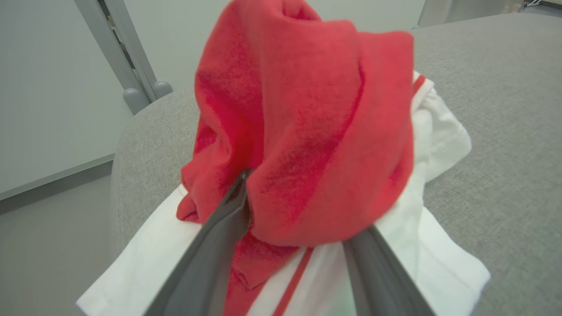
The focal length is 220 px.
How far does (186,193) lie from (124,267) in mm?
66

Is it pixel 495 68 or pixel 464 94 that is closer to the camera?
pixel 464 94

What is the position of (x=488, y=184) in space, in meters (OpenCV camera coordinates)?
(0.152, 0.021, 0.153)

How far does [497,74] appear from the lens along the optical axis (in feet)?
0.845

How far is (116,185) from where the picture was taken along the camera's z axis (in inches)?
8.30

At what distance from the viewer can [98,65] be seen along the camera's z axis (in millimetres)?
452

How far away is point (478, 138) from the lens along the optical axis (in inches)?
7.35

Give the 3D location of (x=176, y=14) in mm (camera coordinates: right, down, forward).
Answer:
(-228, -314, 463)

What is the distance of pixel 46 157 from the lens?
0.504 metres

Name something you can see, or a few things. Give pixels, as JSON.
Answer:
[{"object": "clothing", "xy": [307, 131]}]

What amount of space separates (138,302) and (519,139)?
1.050 feet

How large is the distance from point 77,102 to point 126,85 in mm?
111

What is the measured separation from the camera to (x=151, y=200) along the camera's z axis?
0.577 ft

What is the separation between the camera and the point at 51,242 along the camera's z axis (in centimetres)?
50.0

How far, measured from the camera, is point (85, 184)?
0.604 m

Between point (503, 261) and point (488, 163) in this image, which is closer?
point (503, 261)

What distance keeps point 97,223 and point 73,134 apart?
0.750 ft

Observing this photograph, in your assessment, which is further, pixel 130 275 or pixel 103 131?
pixel 103 131
